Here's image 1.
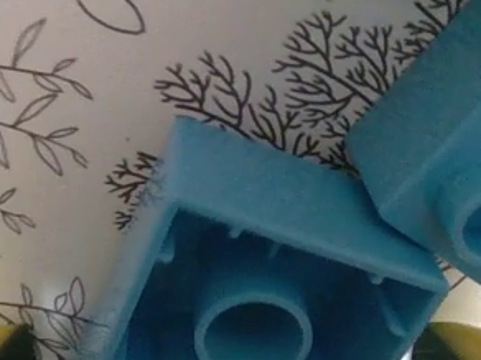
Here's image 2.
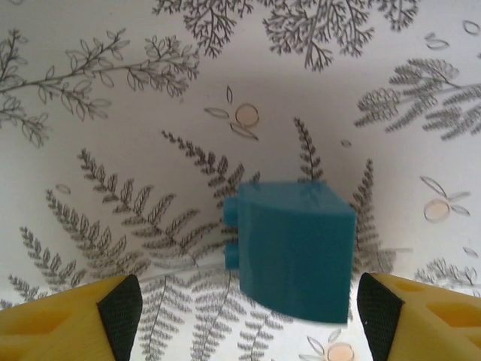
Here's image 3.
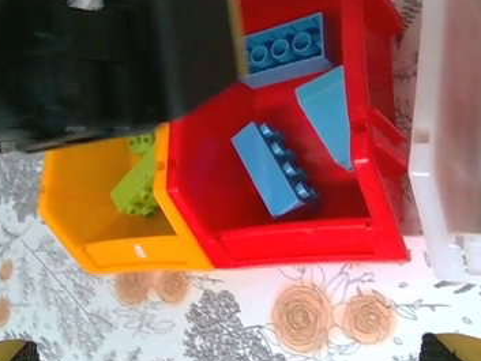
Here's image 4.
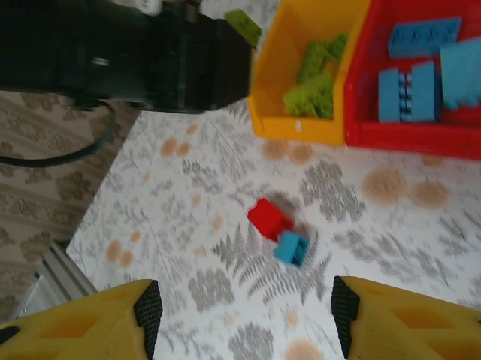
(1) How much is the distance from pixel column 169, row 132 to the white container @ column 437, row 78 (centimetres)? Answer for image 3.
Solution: 15.3
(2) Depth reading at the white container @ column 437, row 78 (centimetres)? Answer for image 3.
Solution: 23.0
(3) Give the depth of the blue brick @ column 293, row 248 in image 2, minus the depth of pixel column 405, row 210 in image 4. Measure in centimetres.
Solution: -21.3
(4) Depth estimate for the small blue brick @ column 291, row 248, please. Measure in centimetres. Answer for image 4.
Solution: 30.1
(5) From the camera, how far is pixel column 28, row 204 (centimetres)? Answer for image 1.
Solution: 8.9
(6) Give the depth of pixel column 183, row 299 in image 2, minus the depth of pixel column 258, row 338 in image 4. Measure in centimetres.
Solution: -20.6
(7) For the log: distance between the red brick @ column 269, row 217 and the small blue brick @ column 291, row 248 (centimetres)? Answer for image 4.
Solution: 4.3
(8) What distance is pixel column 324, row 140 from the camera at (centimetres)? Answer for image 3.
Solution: 30.9
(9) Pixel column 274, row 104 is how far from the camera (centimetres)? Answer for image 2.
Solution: 9.3
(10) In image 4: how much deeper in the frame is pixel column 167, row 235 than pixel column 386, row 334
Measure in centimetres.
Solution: 38.4
